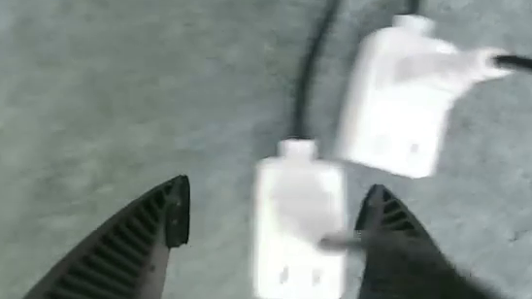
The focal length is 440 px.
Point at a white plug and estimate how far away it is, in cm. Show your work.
Location: (410, 73)
Opposite edges: (399, 173), (441, 41)
Span in pixels = sqrt((441 - 399)^2 + (173 - 41)^2) = 139 px
Real span: about 5.0 cm
Distance = focal length * real span / span in pixels = 440 * 5.0 / 139 = 15.8 cm
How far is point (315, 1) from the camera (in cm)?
17.1
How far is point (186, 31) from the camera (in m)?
0.17
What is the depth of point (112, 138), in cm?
16.6
